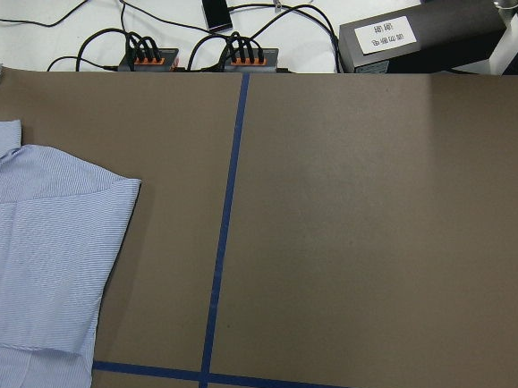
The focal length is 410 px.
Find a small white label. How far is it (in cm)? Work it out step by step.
Location: (391, 33)
Edges: (358, 42), (410, 28)
Apparent size = sqrt((410 - 358)**2 + (42 - 28)**2) = 54 px
Actual size ~ 7.9 cm
Distance = focal length * actual size / apparent size = 410 * 7.9 / 54 = 60.0 cm
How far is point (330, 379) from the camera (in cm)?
44.8
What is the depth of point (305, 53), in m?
0.700
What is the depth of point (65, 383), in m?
0.473
